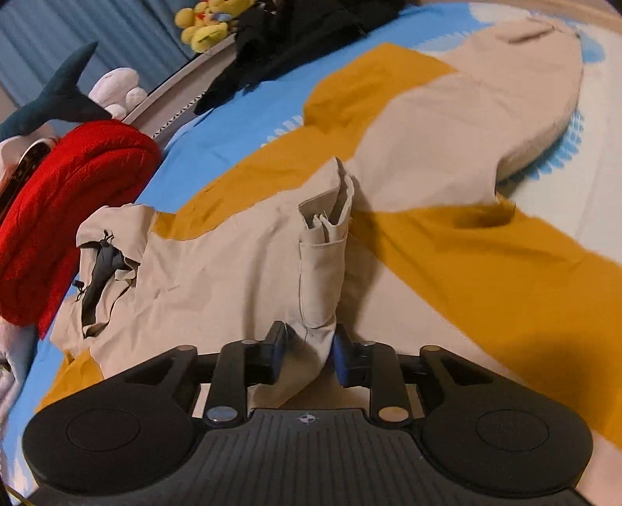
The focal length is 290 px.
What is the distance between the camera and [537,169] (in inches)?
6.15

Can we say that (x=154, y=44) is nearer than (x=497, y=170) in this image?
No

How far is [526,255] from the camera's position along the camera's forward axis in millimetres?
125

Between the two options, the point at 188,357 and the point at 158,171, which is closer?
the point at 188,357

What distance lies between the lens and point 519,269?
0.124m

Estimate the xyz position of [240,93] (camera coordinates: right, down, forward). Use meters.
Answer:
(-0.172, -0.420, 0.628)

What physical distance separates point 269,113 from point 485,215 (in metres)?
0.407

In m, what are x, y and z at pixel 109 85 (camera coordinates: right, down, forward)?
(-0.747, -0.658, 0.742)

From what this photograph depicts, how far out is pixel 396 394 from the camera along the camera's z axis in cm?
6.5

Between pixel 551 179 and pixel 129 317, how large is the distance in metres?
0.407

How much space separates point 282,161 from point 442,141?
174 mm

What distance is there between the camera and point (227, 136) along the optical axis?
468 mm

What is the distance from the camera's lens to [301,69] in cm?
53.4

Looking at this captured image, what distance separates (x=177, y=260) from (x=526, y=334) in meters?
0.303

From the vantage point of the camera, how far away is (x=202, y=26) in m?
0.863

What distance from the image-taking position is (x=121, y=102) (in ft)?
2.642

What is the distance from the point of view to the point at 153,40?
112.6 cm

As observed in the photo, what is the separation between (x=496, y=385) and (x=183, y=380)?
0.276 feet

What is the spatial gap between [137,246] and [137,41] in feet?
5.484

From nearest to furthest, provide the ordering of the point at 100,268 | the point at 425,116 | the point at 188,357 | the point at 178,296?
1. the point at 188,357
2. the point at 425,116
3. the point at 178,296
4. the point at 100,268

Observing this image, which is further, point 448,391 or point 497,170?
point 497,170

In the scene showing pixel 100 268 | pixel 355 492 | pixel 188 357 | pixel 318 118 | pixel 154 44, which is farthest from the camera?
pixel 154 44

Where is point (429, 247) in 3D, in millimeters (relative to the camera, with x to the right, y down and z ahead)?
(70, -8, 159)
